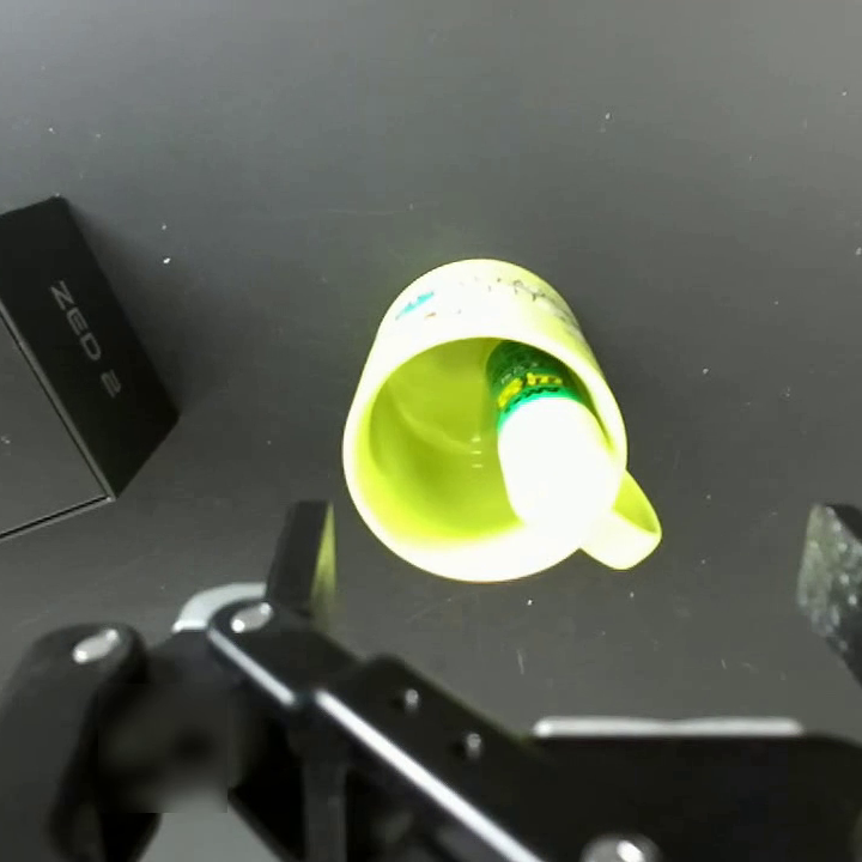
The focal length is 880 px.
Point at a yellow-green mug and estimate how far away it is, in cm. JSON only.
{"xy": [418, 444], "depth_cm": 35.3}
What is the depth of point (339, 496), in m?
0.391
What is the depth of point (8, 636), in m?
0.431
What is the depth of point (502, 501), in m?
0.321
